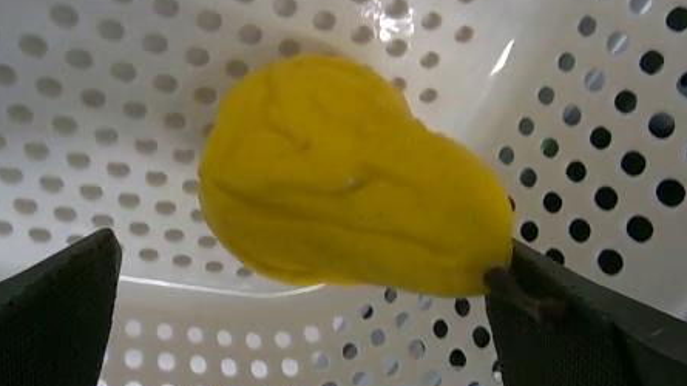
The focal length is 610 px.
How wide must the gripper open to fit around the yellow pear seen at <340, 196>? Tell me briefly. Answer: For the yellow pear seen at <340, 196>, the width is 7.4 cm.
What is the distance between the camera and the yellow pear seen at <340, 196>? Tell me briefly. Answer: In this image, the depth of the yellow pear seen at <340, 196> is roughly 13.4 cm.
